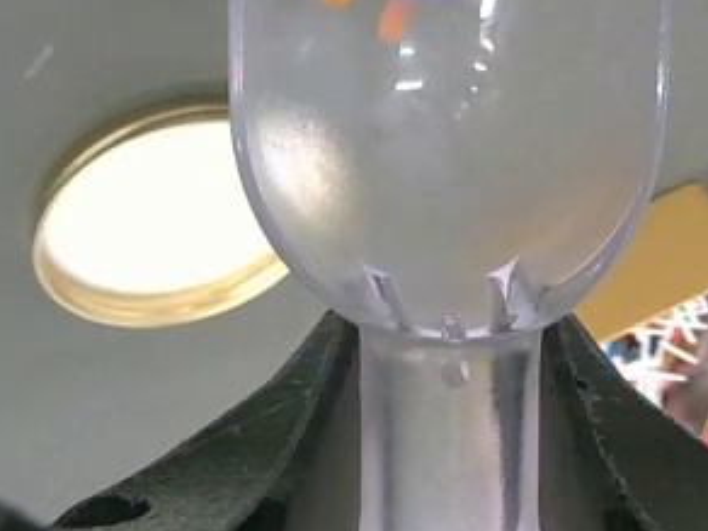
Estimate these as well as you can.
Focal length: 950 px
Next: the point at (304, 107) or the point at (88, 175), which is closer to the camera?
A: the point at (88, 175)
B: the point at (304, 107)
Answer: B
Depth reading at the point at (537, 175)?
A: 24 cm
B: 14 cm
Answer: B
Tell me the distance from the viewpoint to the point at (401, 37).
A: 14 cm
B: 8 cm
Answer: A
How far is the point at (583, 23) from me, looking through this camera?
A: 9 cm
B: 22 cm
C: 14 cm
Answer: C
